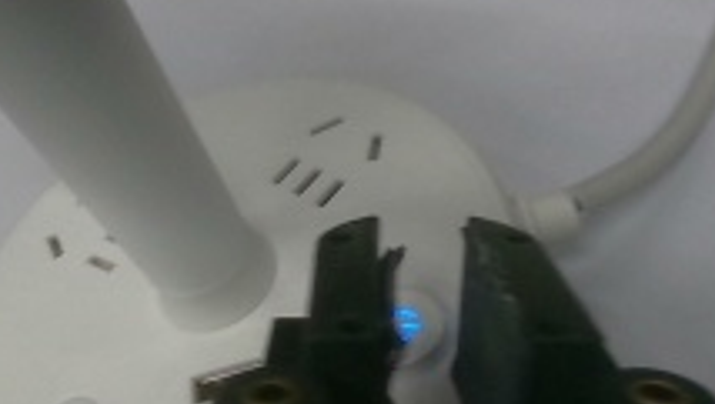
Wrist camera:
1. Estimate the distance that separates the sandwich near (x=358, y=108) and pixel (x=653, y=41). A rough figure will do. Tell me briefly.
This photo doesn't show any sandwich.
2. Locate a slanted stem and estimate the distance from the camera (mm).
(x=61, y=45), 90 mm
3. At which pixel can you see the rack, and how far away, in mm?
I can't answer that: there isn't a rack in the photo.
